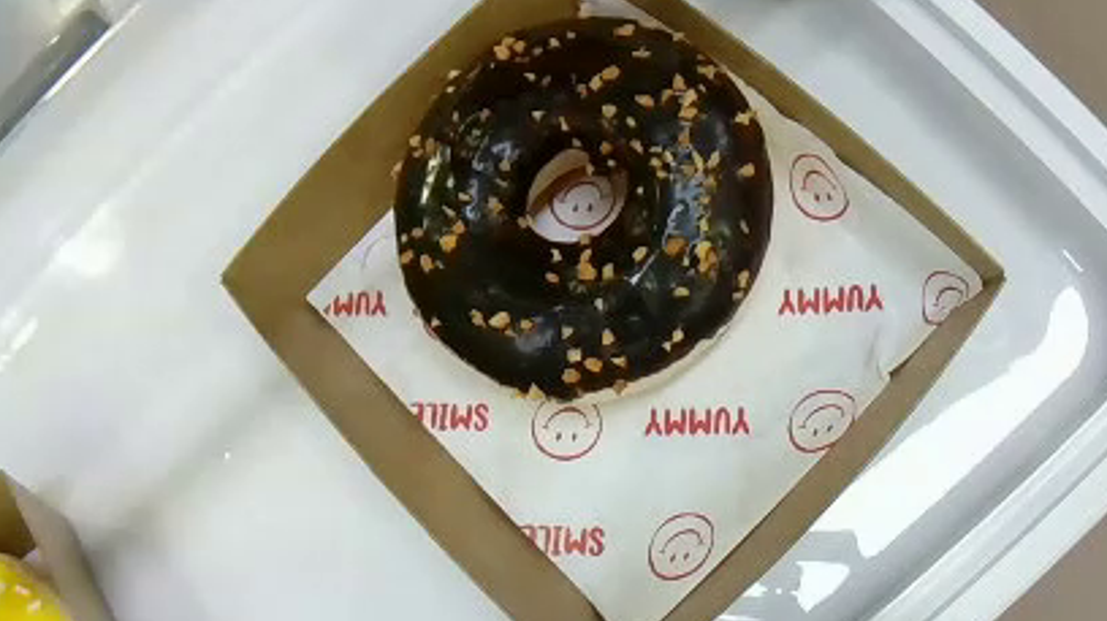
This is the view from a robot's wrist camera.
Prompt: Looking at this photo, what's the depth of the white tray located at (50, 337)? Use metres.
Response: That's 0.281 metres.

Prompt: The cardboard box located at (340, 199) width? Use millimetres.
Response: Roughly 148 millimetres.

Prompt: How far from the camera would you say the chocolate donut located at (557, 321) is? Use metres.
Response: Its depth is about 0.217 metres.

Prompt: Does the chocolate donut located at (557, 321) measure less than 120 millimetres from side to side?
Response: Yes.

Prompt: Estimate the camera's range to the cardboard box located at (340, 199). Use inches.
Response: It's roughly 9.8 inches from the lens.

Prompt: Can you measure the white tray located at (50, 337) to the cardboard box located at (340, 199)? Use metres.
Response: It's about 0.118 metres.

